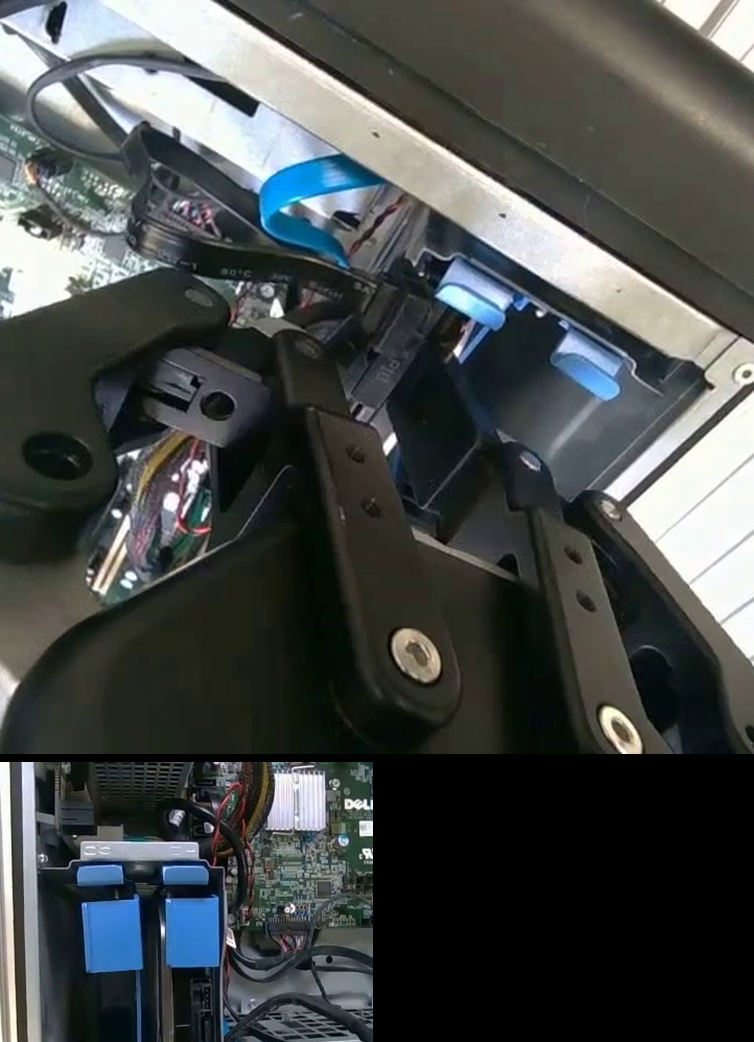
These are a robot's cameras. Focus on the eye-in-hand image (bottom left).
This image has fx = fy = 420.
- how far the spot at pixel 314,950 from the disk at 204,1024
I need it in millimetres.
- 171 mm
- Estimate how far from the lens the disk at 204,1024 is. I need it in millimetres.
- 157 mm
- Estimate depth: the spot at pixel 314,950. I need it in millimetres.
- 304 mm
